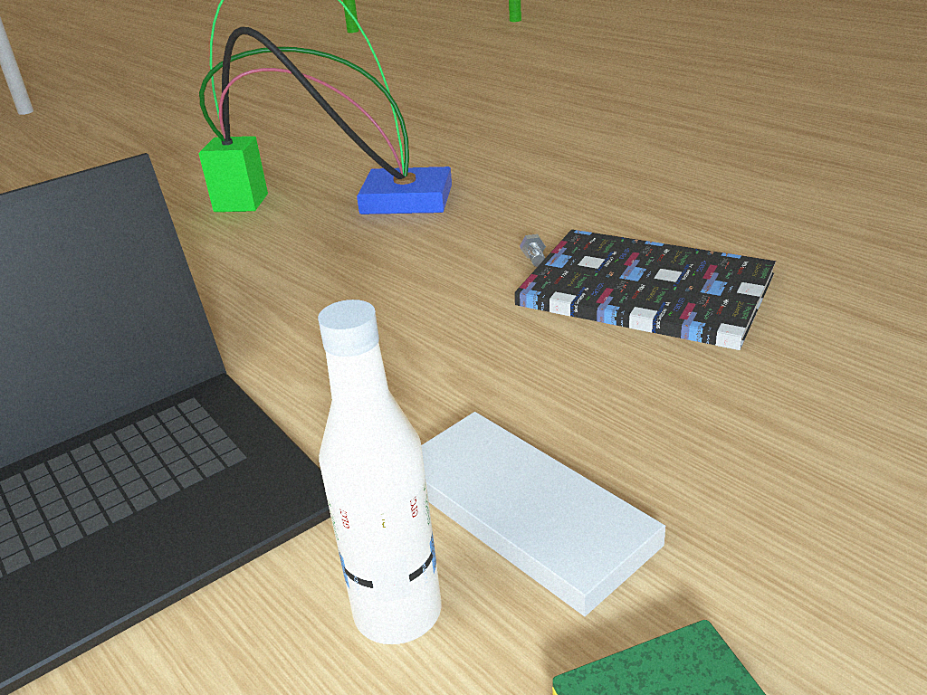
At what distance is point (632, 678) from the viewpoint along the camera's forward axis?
47.5 cm

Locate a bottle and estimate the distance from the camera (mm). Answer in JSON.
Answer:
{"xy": [376, 485], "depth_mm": 473}

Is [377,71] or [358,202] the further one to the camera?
[377,71]

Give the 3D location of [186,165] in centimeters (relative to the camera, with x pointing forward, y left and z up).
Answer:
(131.8, 42.9, 28.3)

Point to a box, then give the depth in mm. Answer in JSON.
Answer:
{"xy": [538, 511], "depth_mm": 608}

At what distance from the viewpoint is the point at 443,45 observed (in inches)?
71.64

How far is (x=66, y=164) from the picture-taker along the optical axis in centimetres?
136.2

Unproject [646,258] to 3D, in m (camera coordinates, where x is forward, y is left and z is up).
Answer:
(0.925, -0.200, 0.097)

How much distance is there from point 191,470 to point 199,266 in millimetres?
399

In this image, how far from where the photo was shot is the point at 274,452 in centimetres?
69.9

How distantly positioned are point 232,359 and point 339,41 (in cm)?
128.9

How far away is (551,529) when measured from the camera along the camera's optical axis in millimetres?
592

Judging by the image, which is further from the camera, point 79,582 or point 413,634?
point 79,582

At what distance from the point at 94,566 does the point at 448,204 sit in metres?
0.667

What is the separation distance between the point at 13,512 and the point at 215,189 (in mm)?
583

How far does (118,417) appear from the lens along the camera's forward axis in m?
0.756

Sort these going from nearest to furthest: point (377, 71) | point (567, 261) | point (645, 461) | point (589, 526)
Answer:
point (589, 526) < point (645, 461) < point (567, 261) < point (377, 71)

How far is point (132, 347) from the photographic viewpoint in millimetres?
751

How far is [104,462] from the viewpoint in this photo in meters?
0.704
